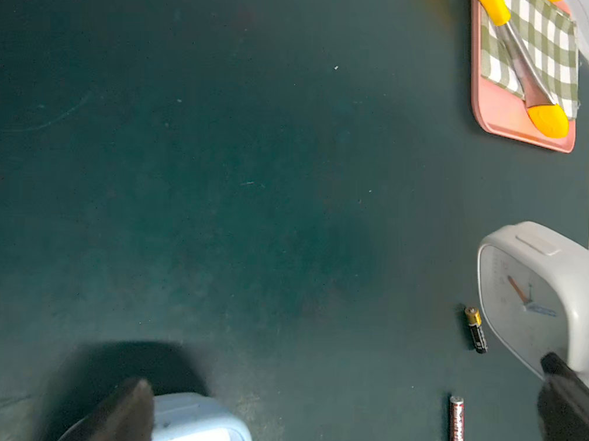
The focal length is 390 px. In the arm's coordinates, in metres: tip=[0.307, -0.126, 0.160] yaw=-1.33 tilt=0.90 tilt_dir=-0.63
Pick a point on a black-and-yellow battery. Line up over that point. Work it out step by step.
Black-and-yellow battery: at (469, 312)
Going straight down, the gripper lands at: (146, 306)
Gap right in the picture ≈ 0.313 m
Gap up in the picture ≈ -0.055 m
Picture right, in the arm's axes = (cos(yaw), sin(yaw)) = (cos(-1.33), sin(-1.33)) = (0.238, -0.971)
Picture up, in the arm's axes = (-sin(yaw), cos(yaw)) = (0.971, 0.238)
Move = gap right · picture right + gap up · picture up = 0.313 · (0.238, -0.971) + (-0.055) · (0.971, 0.238) = (0.021, -0.317) m
Target = tip + move = (0.307, -0.126) + (0.021, -0.317) = (0.328, -0.443) m
Length of the move = √(0.021² + (-0.317)²) = 0.318 m
Lined up before the move (within 0.02 m)? 0.318 ≥ 0.02, so no
